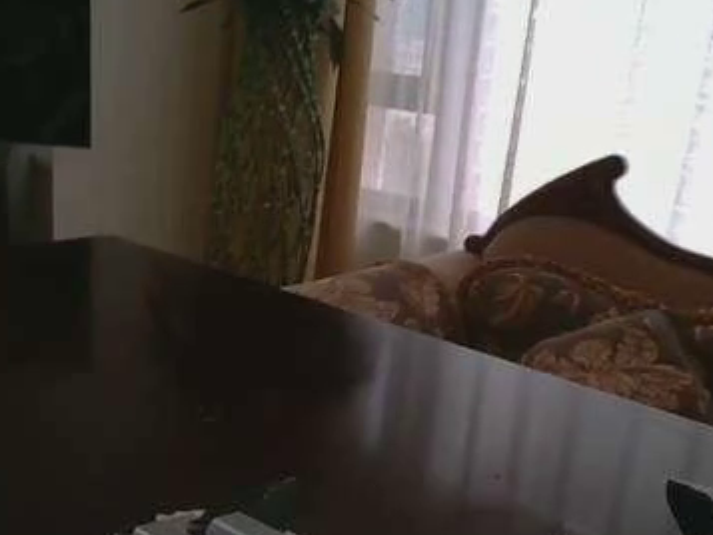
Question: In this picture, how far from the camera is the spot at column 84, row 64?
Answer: 7.5 feet

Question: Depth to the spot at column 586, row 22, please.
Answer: 7.5 feet

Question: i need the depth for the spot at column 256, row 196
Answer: 7.3 feet

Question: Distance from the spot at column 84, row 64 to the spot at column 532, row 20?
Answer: 4.2 feet

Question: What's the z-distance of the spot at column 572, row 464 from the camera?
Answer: 1.4 feet

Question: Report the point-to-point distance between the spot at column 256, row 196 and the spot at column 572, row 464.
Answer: 6.0 feet

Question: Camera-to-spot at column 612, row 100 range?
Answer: 7.4 feet

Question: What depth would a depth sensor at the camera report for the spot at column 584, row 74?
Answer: 7.5 feet

